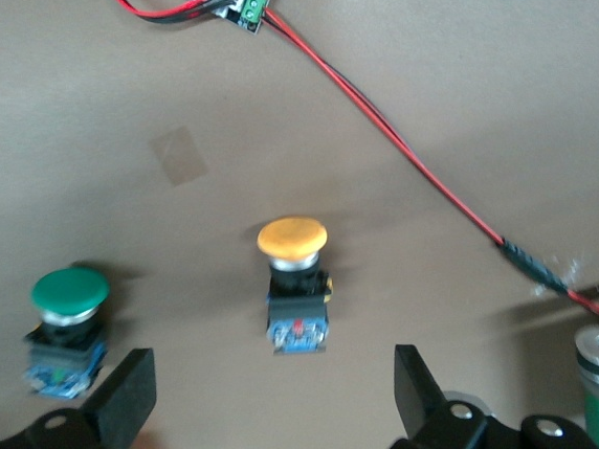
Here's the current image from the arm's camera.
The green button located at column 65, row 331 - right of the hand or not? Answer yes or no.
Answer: No
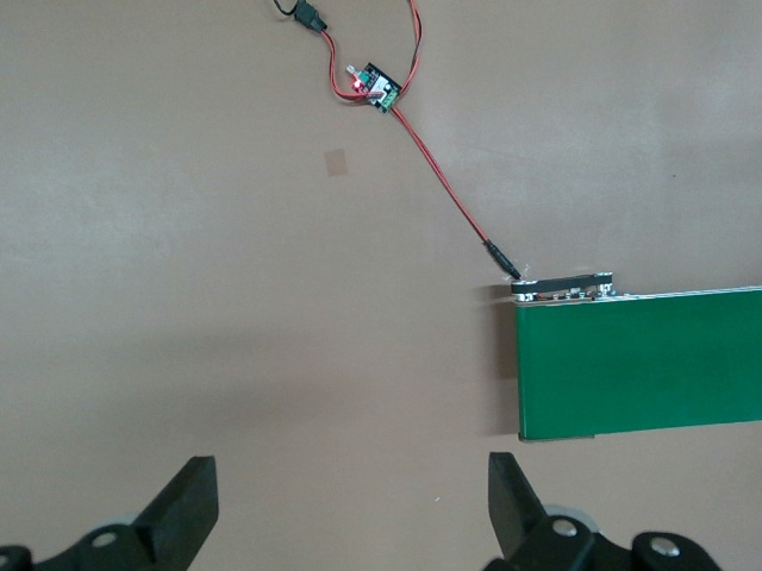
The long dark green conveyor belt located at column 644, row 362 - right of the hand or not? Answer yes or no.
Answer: Yes
